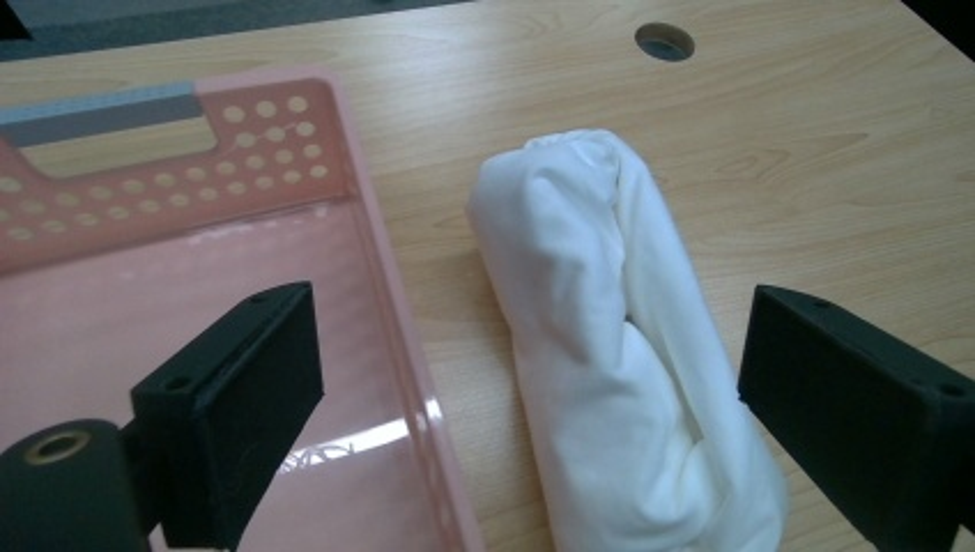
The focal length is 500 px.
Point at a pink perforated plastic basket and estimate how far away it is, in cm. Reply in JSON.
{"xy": [143, 244], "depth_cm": 27.4}
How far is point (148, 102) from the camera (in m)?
0.220
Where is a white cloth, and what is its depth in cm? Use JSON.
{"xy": [661, 477], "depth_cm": 17.1}
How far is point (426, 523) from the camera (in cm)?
21.8
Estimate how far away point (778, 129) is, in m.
0.363
